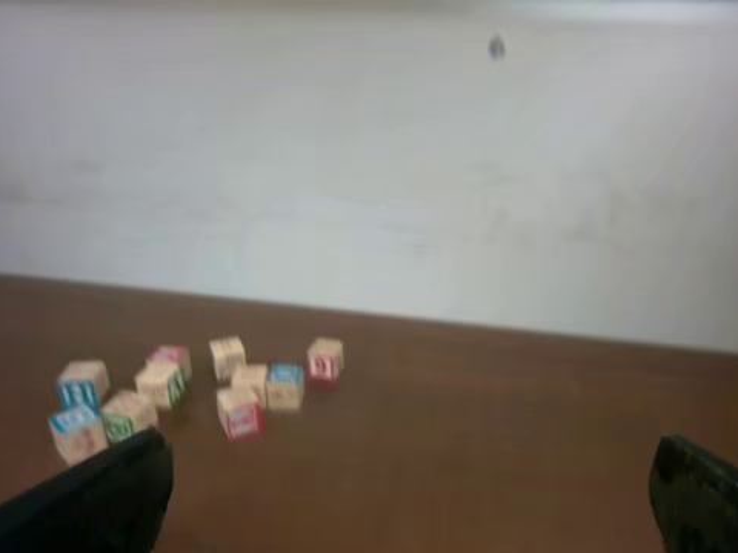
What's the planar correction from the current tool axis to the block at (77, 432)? It's 26.6cm left and 20.6cm down in the gripper's frame.
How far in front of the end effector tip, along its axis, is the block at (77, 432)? Estimated 23.2cm.
